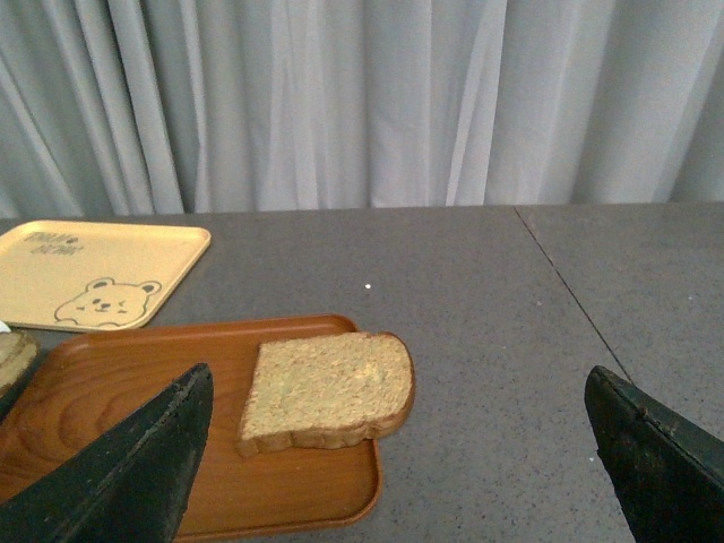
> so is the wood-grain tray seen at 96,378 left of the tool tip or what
yes
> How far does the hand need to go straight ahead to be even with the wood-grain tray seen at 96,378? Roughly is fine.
24cm more.
